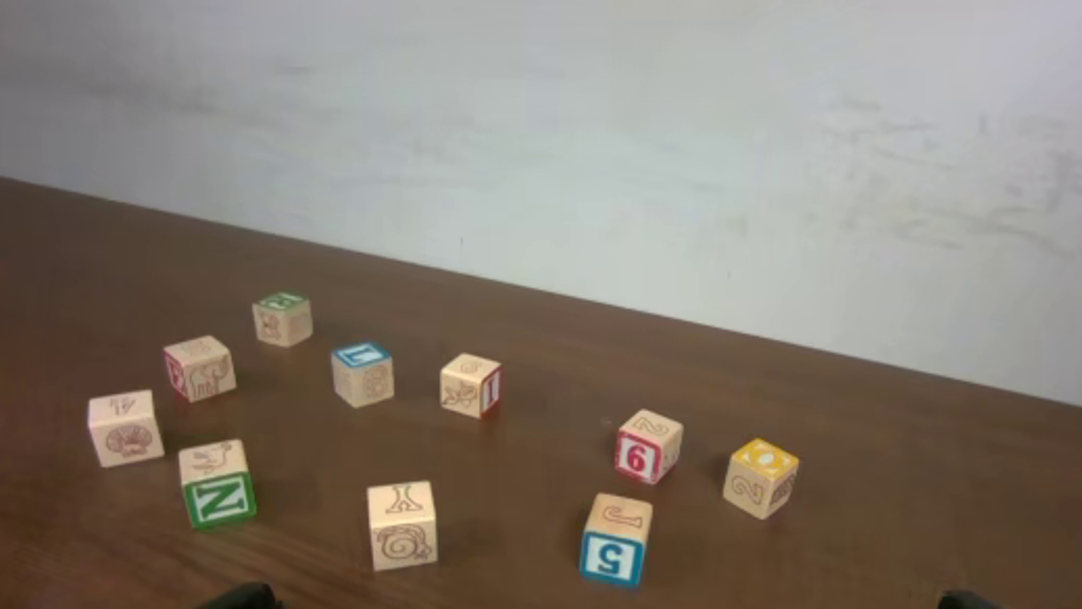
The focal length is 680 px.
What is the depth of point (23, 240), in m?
0.654
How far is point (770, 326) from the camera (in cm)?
62.1
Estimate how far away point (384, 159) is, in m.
0.662
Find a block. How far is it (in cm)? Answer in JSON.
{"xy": [124, 428], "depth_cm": 37.0}
